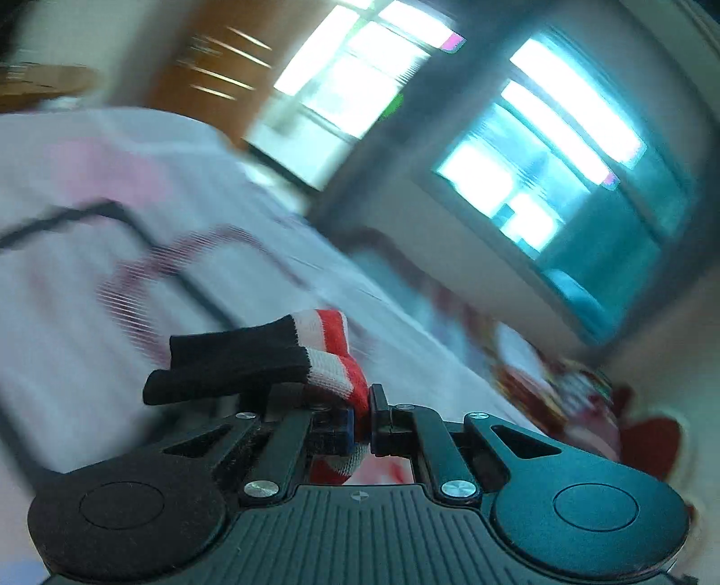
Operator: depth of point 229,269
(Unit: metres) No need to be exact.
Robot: ~0.33 m
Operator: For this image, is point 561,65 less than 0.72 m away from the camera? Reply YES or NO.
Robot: NO
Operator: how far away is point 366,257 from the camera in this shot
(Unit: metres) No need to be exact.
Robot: ~1.54 m
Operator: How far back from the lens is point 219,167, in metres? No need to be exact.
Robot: ~0.47 m
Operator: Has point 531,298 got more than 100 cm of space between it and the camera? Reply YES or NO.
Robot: YES
